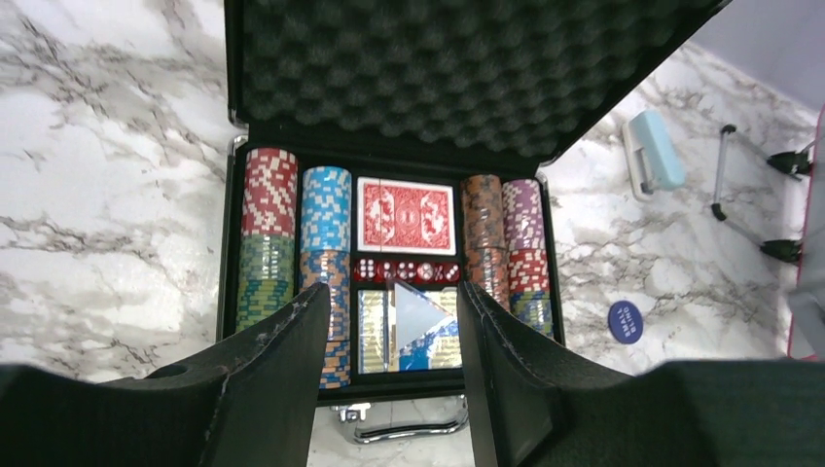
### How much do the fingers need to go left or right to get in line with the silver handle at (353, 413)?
3.9 centimeters left

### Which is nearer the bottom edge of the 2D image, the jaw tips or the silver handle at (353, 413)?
the silver handle at (353, 413)

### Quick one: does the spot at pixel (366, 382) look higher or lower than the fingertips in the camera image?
lower

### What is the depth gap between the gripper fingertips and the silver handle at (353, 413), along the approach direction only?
2.1 centimeters

